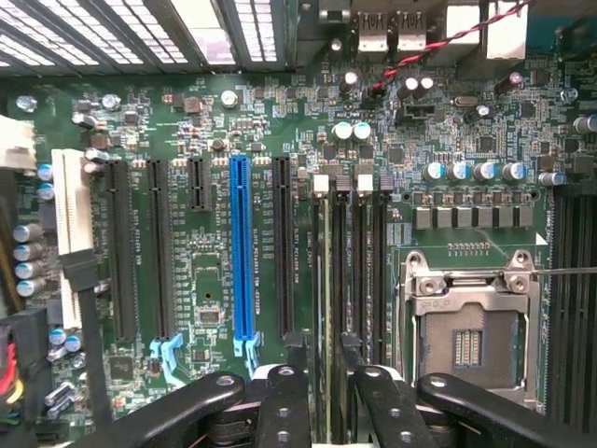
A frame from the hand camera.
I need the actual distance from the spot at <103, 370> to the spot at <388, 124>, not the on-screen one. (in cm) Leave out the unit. 19.0
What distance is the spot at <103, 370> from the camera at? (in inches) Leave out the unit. 7.3
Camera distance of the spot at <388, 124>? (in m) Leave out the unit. 0.182
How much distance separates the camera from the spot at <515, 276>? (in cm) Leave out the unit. 18.3
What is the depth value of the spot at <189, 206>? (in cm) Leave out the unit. 17.4
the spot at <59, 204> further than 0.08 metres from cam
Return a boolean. true
